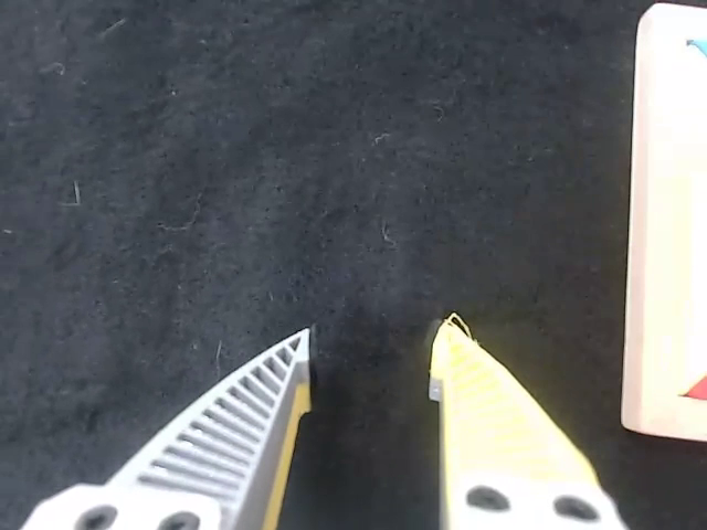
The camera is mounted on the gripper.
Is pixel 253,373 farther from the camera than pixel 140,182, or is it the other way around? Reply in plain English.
It's pixel 140,182.
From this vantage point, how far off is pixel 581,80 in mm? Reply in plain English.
That's 146 millimetres.
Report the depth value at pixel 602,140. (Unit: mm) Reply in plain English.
Estimated at 143 millimetres.
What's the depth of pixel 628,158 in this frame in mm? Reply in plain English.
Approximately 142 millimetres.
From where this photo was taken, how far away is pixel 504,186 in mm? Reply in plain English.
Close to 143 millimetres.
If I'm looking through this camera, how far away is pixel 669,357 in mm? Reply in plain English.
132 millimetres, roughly.
